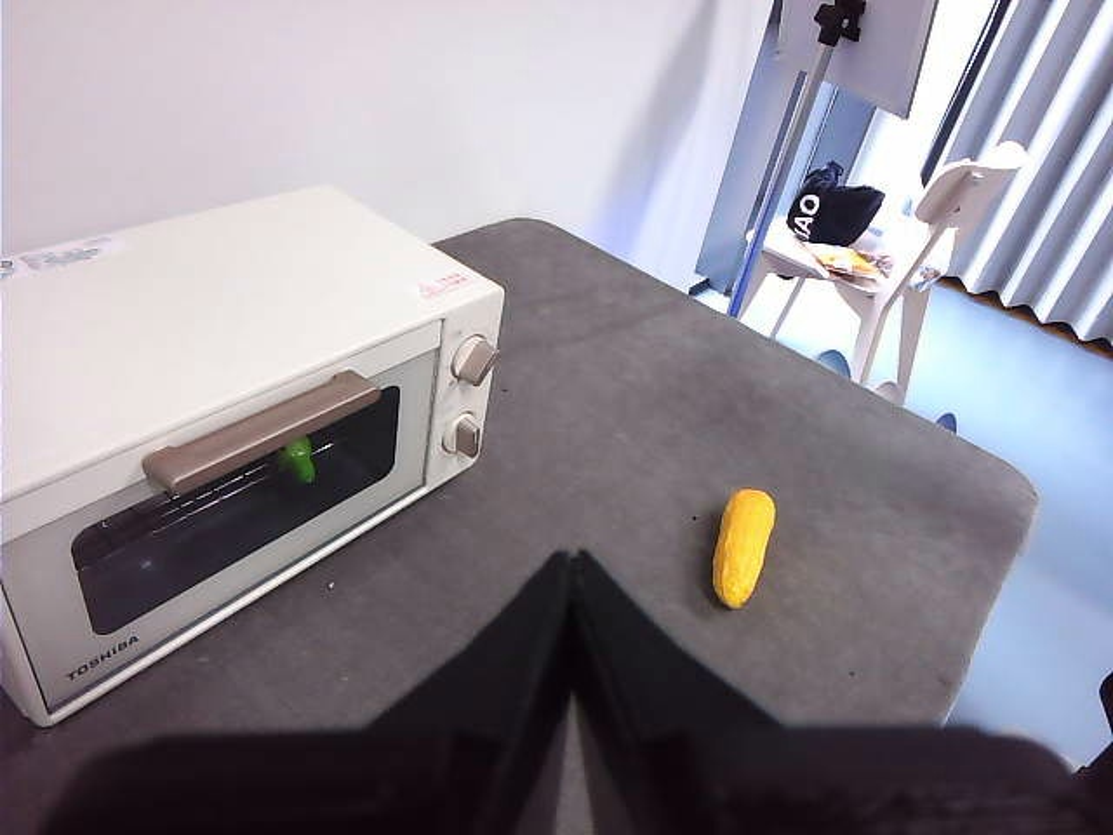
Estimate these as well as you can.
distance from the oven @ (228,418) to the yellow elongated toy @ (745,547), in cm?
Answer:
The oven @ (228,418) and the yellow elongated toy @ (745,547) sit about 42.0 centimetres from each other.
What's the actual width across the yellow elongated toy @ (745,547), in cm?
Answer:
In reality, the yellow elongated toy @ (745,547) is 4.3 centimetres wide.
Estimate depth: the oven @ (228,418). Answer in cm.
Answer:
The oven @ (228,418) lies at roughly 43.6 centimetres from the camera.
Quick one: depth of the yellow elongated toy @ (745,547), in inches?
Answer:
The z-distance from the camera to the yellow elongated toy @ (745,547) is 26.2 inches.
